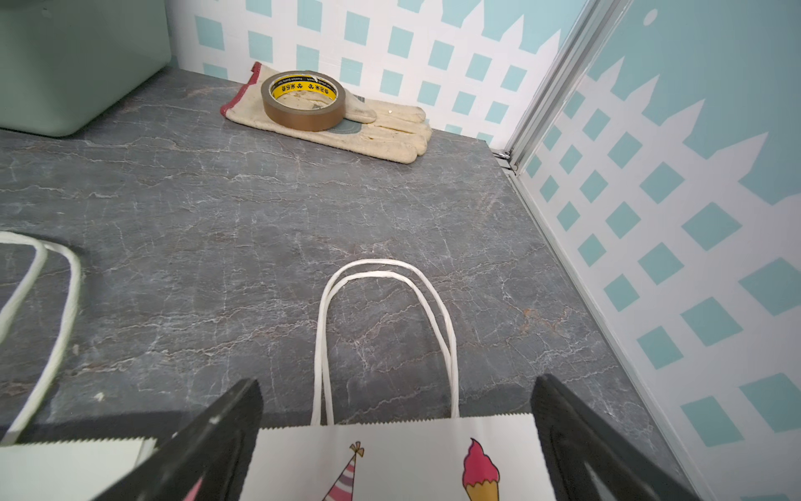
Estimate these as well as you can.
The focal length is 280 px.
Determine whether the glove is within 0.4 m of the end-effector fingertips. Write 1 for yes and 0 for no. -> 1
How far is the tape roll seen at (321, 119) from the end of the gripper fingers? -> 0.310 m
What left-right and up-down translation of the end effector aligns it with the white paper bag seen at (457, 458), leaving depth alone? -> 0.032 m right, 0.070 m down
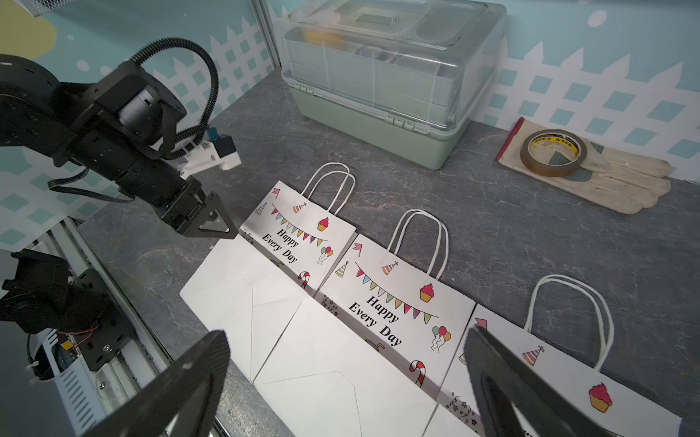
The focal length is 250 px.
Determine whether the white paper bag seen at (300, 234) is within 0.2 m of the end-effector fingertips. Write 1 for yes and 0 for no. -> 0
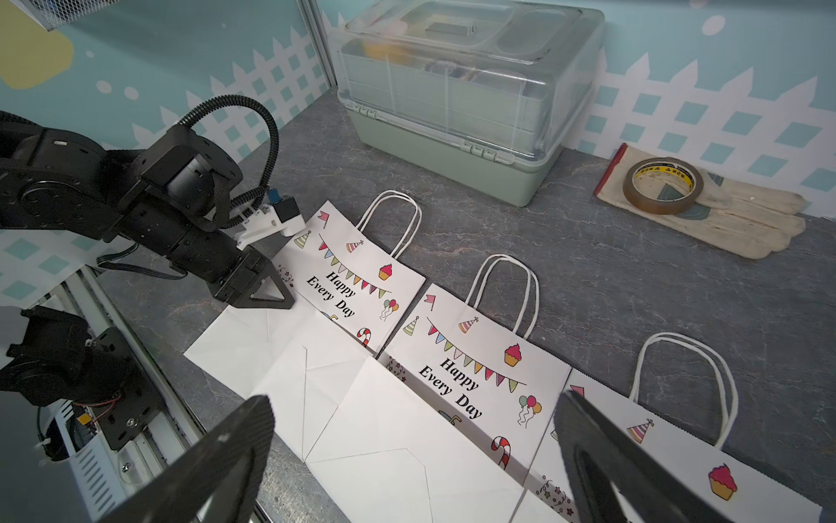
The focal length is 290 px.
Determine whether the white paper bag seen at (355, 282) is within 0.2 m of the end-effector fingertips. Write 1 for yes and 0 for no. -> 0
